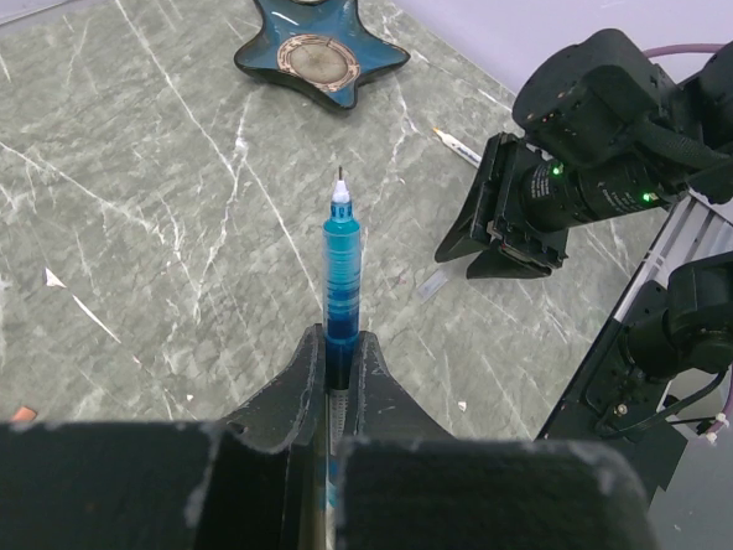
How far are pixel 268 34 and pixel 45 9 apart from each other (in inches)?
10.11

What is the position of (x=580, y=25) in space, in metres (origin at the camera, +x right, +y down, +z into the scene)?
(0.280, -0.327, 0.636)

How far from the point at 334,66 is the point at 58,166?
342 millimetres

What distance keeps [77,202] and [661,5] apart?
0.68 m

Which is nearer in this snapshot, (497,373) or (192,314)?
(192,314)

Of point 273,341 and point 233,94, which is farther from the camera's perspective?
point 233,94

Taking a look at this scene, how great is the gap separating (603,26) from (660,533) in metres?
0.59

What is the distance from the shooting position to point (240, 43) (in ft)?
2.02

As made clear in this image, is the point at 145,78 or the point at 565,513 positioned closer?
the point at 565,513

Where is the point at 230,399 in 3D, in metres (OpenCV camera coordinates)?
(-0.115, 0.106, 0.408)

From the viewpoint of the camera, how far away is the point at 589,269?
0.57 m

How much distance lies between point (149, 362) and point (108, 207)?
0.540 feet

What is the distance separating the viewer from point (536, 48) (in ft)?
2.26

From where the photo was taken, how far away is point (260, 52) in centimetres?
58.7

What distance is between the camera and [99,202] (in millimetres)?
467

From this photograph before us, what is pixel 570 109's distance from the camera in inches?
10.87

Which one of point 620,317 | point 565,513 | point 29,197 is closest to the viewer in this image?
point 565,513

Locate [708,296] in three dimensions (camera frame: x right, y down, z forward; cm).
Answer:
(29.2, 1.9, 40.8)

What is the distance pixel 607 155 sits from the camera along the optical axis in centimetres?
29.4

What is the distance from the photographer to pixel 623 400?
48.3 centimetres

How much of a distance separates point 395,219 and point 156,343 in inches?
10.79

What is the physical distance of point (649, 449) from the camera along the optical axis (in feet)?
1.55

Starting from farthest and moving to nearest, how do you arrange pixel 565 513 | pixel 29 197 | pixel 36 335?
pixel 29 197 → pixel 36 335 → pixel 565 513
